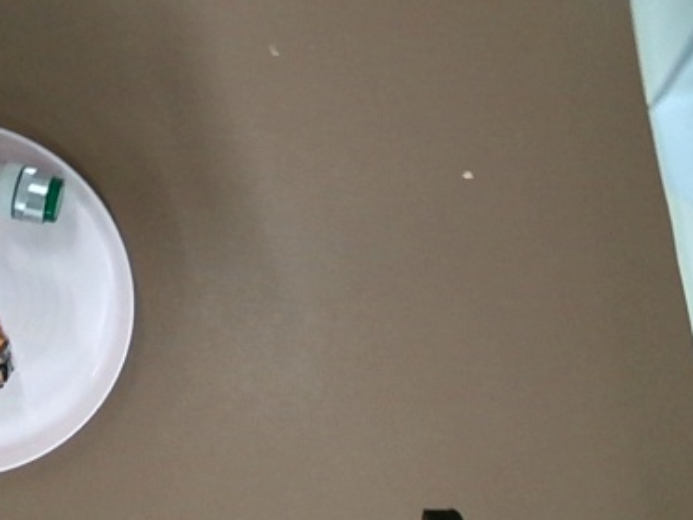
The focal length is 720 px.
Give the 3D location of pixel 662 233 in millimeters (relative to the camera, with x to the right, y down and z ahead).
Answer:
(187, -16, 454)

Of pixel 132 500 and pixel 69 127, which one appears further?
pixel 132 500

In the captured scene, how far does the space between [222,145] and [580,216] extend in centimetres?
21.3

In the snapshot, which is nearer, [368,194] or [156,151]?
[156,151]

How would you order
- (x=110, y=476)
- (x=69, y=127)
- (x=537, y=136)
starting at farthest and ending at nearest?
1. (x=537, y=136)
2. (x=110, y=476)
3. (x=69, y=127)

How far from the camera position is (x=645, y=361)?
0.461 metres

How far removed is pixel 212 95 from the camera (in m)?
0.379

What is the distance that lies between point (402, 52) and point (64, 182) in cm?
19.5

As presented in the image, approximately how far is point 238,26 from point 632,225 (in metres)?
0.258

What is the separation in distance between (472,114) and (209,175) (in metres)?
0.152

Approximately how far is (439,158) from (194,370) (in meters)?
0.182

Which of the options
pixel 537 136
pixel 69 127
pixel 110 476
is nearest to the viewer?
pixel 69 127

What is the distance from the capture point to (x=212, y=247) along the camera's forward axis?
38.9 centimetres

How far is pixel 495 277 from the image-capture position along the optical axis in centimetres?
43.1

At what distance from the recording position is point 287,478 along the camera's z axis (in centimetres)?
41.4

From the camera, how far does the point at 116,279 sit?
0.370 metres

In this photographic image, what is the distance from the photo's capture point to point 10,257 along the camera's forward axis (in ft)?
1.186

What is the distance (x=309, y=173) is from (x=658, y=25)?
0.737 ft

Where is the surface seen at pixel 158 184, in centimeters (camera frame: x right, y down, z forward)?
(-10.1, -4.0, 37.8)

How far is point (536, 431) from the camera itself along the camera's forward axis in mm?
449

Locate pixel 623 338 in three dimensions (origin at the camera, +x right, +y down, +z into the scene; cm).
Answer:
(16.5, 4.8, 45.6)

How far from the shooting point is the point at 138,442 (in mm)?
391

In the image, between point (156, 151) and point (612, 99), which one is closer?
point (156, 151)
